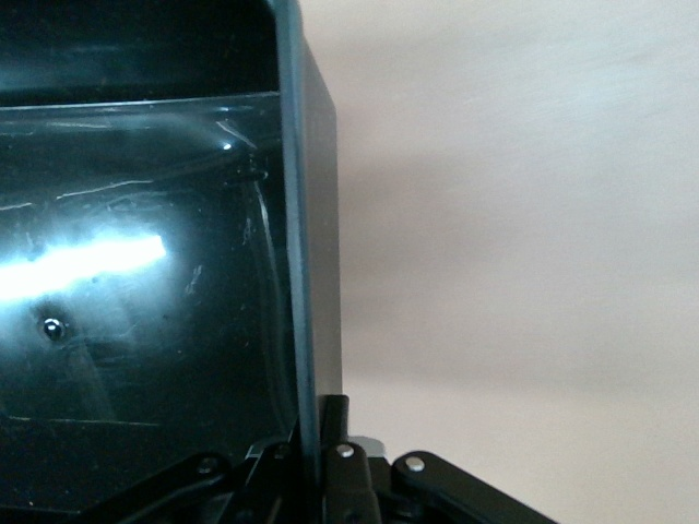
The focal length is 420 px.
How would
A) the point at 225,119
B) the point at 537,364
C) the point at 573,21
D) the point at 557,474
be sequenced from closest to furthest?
the point at 225,119 < the point at 573,21 < the point at 537,364 < the point at 557,474

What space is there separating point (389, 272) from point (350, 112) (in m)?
0.124

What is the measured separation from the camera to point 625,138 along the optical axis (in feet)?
0.890

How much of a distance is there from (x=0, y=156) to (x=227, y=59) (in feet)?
0.498

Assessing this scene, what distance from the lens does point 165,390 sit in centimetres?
23.1

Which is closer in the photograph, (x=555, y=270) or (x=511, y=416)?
(x=555, y=270)

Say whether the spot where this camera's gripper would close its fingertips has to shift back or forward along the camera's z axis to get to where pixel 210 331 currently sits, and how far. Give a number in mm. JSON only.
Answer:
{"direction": "forward", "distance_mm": 56}

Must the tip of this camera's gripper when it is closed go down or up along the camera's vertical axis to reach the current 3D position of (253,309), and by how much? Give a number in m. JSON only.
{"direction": "up", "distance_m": 0.036}

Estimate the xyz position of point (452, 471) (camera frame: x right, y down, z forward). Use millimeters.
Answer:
(25, 52, 106)

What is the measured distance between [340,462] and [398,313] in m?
0.236

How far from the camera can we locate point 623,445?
331mm

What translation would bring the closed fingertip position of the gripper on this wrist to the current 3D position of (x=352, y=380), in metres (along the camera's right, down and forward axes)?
(0.011, 0.043, 0.208)

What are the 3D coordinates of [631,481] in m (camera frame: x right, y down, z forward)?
(0.226, 0.176, 0.338)

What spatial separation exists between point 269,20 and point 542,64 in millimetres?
223

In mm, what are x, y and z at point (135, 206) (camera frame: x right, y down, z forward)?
(-108, -29, 210)

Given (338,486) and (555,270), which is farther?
(555,270)

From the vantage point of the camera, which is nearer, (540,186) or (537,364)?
(540,186)

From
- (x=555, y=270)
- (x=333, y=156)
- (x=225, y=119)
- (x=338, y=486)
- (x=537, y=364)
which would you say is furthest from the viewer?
(x=537, y=364)

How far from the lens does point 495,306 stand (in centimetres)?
32.3

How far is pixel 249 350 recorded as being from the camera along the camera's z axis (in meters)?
0.220

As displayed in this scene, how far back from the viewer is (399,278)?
33.5cm

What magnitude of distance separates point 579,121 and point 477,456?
10.99 inches

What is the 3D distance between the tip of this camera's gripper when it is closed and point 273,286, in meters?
0.074

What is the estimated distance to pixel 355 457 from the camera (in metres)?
0.114

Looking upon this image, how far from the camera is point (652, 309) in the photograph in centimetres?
29.7

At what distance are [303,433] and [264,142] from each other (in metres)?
0.133

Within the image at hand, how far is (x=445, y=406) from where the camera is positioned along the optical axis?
0.358m
